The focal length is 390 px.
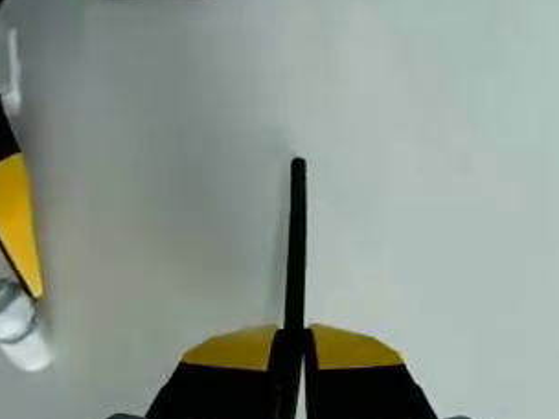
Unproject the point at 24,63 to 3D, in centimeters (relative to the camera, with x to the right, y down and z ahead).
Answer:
(-14.5, -7.5, 17.3)

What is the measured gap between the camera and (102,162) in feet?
0.513

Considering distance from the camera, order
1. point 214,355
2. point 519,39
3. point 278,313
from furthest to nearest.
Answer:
point 519,39 → point 278,313 → point 214,355

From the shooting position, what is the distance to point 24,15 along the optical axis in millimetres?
188

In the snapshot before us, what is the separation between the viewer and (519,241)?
15.7cm

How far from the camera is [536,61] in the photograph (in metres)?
0.205

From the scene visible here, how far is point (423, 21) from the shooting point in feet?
0.680

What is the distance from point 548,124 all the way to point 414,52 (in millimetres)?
93

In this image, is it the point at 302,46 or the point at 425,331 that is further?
the point at 302,46

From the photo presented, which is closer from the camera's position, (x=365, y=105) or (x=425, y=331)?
(x=425, y=331)

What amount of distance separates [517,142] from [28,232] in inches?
8.85

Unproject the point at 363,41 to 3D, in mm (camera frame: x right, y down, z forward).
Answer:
(46, -91, 195)

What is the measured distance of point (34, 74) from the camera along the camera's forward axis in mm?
171

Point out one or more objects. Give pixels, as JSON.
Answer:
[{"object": "cable gland", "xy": [17, 329]}]

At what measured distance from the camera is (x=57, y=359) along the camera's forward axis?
0.409ft

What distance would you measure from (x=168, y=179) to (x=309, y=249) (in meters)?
0.064

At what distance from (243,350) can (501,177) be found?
0.482 feet

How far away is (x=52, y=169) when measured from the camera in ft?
0.501
